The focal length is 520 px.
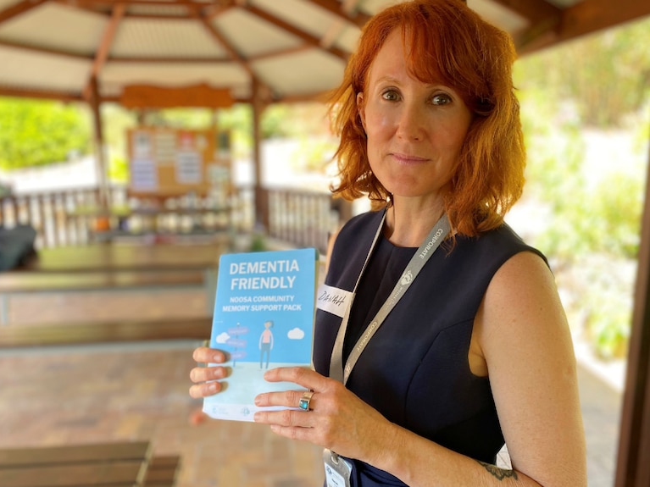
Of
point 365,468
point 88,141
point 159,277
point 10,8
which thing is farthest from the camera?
point 88,141

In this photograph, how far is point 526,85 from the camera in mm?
12271

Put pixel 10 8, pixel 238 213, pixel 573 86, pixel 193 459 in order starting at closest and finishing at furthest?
pixel 193 459, pixel 10 8, pixel 238 213, pixel 573 86

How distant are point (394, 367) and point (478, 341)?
17cm

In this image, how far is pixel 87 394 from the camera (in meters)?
3.66

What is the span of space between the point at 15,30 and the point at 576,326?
24.1ft

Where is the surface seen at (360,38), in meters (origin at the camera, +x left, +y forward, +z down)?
(-0.08, 1.12, -0.44)

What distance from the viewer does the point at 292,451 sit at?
300 centimetres

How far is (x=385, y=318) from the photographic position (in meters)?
1.03

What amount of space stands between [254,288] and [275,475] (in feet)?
6.78

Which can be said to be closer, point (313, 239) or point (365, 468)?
point (365, 468)

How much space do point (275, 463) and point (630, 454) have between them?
5.77 feet

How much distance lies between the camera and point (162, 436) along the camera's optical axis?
312 cm

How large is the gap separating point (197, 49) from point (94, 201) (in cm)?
311

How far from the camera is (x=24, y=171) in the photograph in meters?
19.9

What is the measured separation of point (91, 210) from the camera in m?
7.21

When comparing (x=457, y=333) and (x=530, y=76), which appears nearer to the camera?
(x=457, y=333)

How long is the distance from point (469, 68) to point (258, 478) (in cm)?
246

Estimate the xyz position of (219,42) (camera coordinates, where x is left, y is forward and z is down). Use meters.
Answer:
(1.48, 7.32, -2.82)

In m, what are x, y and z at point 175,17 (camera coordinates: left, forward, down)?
(1.92, 6.75, -2.92)

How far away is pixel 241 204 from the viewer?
866cm

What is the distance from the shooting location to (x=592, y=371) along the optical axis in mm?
4060
